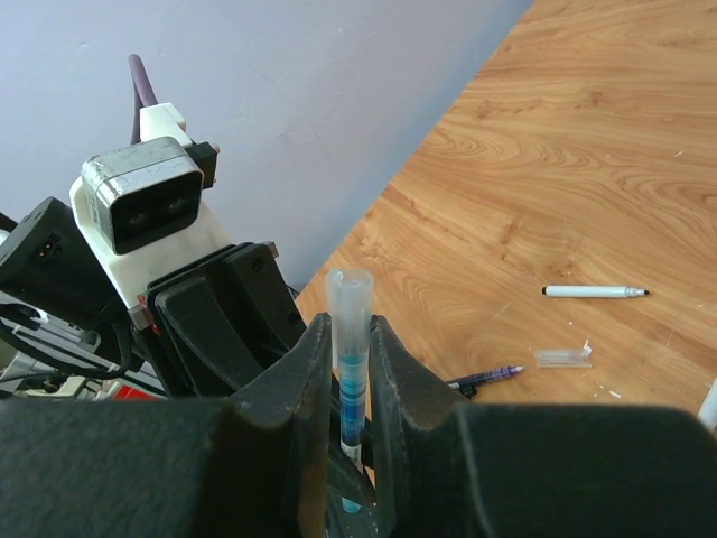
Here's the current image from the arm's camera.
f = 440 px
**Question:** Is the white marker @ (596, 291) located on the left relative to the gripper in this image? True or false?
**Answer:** False.

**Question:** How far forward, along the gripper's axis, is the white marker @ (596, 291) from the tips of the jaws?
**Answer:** Around 130 mm to go.

